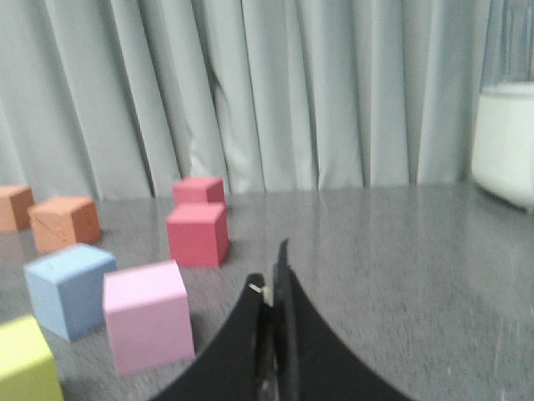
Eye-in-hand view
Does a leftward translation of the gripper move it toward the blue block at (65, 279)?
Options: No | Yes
Yes
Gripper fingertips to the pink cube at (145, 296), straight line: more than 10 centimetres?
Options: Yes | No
Yes
